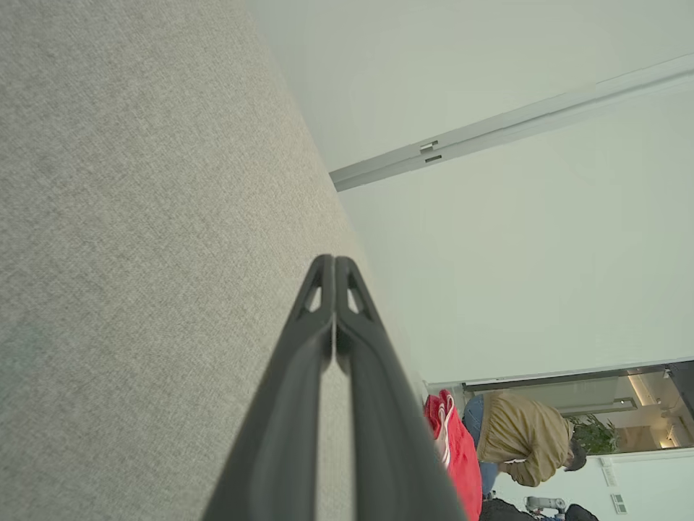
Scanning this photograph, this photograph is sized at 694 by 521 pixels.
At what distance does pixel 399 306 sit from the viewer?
3.436 ft

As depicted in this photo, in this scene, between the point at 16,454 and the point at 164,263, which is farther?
the point at 164,263

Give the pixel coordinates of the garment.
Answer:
[455,456]

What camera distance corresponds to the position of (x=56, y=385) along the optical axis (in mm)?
117

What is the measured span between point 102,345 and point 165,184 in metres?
0.084

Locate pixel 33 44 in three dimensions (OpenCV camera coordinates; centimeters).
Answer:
(-12.6, -8.7, 12.4)

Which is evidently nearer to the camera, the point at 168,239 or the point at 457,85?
the point at 168,239

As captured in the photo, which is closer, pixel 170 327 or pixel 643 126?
pixel 170 327

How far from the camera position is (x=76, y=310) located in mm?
126

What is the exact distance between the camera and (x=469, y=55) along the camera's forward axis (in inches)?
23.83

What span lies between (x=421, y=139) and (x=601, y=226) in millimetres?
448

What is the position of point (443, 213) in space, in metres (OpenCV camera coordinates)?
(0.219, -0.110, 0.831)

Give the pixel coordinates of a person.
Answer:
(525, 438)

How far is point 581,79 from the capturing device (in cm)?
62.3

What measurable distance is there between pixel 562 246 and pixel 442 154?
0.368 metres

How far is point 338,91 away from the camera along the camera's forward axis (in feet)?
2.162

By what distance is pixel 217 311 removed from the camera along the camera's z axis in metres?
0.192

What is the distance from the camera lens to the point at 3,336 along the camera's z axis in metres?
0.105

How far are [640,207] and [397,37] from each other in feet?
2.015
